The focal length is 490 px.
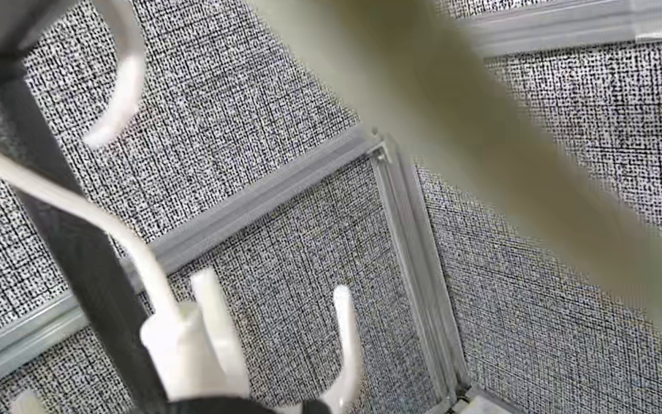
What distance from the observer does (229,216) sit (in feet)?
1.62

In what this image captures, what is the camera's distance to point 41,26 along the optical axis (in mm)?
95

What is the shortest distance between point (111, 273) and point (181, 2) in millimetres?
388

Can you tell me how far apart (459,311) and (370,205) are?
0.21 metres

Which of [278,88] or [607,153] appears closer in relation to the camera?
[607,153]

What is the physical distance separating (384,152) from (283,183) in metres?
0.14

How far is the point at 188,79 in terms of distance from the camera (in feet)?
1.55

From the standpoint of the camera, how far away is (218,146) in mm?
498

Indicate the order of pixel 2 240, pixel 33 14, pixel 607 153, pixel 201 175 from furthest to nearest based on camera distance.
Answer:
pixel 201 175, pixel 607 153, pixel 2 240, pixel 33 14

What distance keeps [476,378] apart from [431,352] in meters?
0.09

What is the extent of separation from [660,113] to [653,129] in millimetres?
15

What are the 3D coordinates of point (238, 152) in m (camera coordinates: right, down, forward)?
(-0.098, -0.054, 0.511)

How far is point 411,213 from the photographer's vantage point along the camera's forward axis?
62.4 centimetres

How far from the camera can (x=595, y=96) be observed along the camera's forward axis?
0.42m

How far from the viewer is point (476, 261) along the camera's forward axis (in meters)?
0.62

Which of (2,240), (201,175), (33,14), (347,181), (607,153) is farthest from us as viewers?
(347,181)

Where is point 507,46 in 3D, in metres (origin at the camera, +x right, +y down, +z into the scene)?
(0.156, -0.134, 0.436)

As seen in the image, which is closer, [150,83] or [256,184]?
[150,83]

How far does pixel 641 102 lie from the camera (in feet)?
1.29

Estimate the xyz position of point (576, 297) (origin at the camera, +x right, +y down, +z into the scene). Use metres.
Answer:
(0.263, 0.089, 0.531)

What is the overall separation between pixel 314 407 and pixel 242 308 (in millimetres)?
441

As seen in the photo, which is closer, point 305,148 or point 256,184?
point 256,184

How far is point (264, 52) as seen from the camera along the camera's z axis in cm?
51.6
